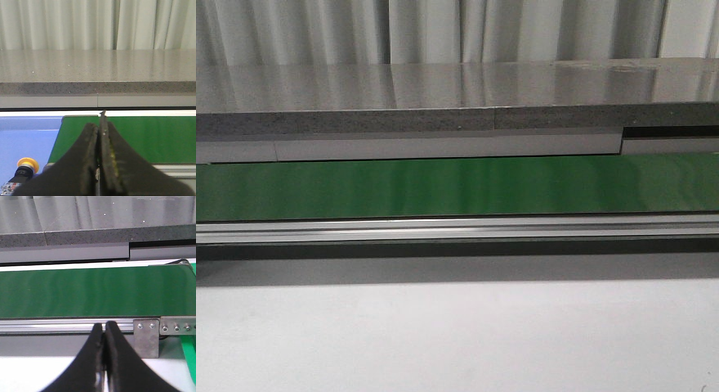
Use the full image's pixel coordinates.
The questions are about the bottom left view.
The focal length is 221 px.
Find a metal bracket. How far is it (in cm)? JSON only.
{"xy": [147, 335], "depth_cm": 29.8}
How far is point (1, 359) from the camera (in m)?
0.335
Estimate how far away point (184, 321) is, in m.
0.281
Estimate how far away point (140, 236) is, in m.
0.562
